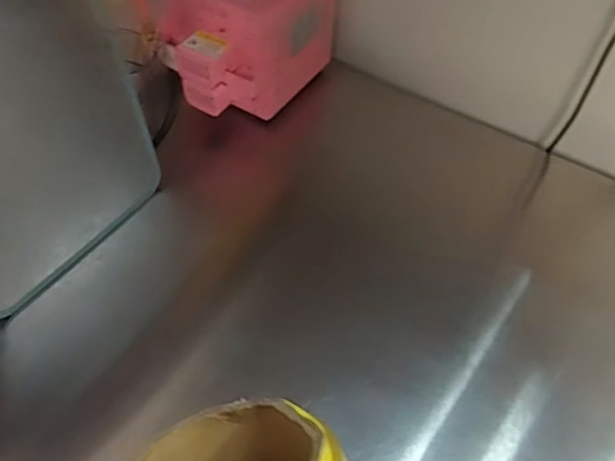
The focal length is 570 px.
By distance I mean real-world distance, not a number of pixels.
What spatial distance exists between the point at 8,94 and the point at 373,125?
31.67 inches

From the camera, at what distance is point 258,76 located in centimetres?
79.1

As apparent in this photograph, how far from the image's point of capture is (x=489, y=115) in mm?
1033

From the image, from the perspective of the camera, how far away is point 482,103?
3.412 feet

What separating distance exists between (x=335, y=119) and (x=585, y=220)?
20.51 inches

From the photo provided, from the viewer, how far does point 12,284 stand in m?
0.64

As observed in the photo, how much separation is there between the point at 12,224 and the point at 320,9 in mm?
535

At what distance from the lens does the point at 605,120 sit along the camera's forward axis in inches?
33.87

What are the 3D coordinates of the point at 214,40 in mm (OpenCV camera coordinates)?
(-131, -266, 771)

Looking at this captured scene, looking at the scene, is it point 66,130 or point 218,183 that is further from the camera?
point 218,183

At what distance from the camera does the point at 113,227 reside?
29.58 inches

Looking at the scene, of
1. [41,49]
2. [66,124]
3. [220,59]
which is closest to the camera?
[41,49]

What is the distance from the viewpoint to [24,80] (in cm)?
56.2

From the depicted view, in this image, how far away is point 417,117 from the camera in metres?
1.15

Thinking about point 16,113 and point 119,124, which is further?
point 119,124

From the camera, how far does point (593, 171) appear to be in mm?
916

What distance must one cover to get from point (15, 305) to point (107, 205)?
0.558ft

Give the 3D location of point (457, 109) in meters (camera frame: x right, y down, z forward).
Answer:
(0.266, -0.222, 1.075)

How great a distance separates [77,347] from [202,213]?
29.9cm

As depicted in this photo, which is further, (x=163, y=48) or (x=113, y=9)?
(x=163, y=48)

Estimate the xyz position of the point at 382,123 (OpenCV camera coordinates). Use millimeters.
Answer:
(150, -224, 1205)

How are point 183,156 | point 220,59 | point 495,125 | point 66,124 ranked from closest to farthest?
1. point 66,124
2. point 220,59
3. point 183,156
4. point 495,125

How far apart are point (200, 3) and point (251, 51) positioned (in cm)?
10.0
